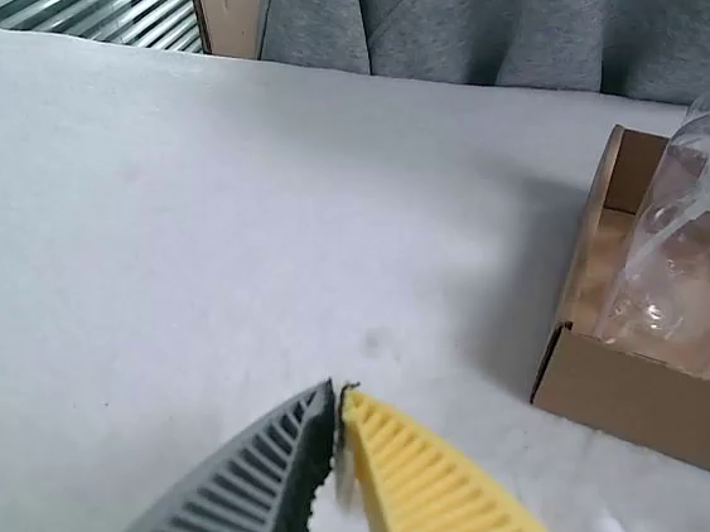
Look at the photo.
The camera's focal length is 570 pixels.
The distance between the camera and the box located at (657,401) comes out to 20.6 cm.
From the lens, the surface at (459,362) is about 26.0 cm away.
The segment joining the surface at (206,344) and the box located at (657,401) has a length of 19.0 cm.
